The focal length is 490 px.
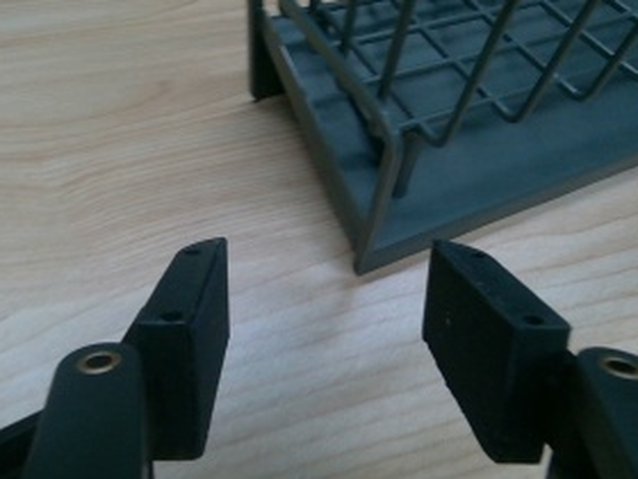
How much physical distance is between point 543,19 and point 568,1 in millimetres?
20

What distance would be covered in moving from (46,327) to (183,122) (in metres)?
0.10

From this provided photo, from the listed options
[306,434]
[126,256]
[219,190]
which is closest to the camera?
[306,434]

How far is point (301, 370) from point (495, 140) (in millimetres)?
107

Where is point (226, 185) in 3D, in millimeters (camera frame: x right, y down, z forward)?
(-34, -20, 180)

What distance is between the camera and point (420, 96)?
0.536 ft

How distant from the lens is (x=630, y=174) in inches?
8.28

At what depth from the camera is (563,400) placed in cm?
7.3

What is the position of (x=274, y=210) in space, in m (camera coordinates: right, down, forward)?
(-0.016, -0.010, 0.177)

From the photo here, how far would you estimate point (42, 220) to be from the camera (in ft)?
0.53

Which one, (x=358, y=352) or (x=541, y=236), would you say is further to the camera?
(x=541, y=236)

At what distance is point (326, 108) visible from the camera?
16.7 cm

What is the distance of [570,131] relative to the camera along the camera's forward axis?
19.3cm

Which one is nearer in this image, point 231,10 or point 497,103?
point 497,103

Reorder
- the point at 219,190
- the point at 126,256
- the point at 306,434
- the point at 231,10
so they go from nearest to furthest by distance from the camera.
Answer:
1. the point at 306,434
2. the point at 126,256
3. the point at 219,190
4. the point at 231,10

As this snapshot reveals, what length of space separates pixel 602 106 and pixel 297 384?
0.528 feet

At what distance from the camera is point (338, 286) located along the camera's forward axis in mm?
164

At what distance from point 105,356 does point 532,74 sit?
7.04 inches

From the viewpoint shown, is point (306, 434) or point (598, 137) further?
point (598, 137)

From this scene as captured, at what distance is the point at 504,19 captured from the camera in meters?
0.11

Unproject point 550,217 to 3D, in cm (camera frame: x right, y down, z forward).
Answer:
(8.6, -0.8, 19.1)

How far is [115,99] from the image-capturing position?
0.641ft

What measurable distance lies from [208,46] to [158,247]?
10.8 cm
